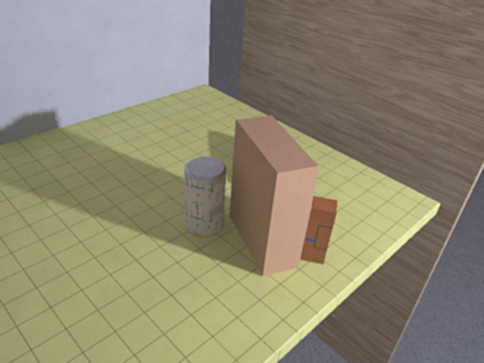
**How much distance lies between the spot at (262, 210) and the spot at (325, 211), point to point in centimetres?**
9.4 cm.

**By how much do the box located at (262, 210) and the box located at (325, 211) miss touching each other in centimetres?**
1.1 cm.

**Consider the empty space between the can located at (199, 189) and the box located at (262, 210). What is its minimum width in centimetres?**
1.7 cm.

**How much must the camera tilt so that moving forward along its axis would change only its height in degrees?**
54 deg.

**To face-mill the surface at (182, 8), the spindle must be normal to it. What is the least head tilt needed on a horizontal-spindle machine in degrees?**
0 deg.

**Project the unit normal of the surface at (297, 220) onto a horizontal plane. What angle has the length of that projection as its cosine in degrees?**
0 deg.

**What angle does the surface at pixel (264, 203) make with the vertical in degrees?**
0 deg.

